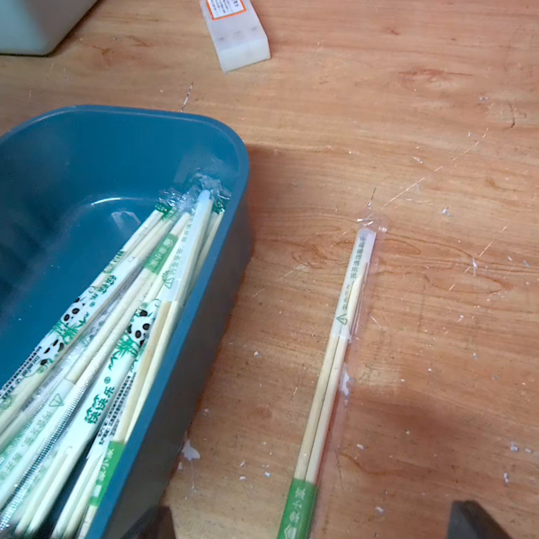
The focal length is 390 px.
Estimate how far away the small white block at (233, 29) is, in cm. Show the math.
Real span ≈ 4.7 cm
Edge pixels: (211, 37), (259, 21)
Apparent span = sqrt((259 - 211)^2 + (37 - 21)^2) = 51 px
Depth = focal length * real span / apparent span = 390 * 4.7 / 51 = 35.9 cm
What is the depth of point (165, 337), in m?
0.222
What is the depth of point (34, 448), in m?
0.200
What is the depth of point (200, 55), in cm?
38.5
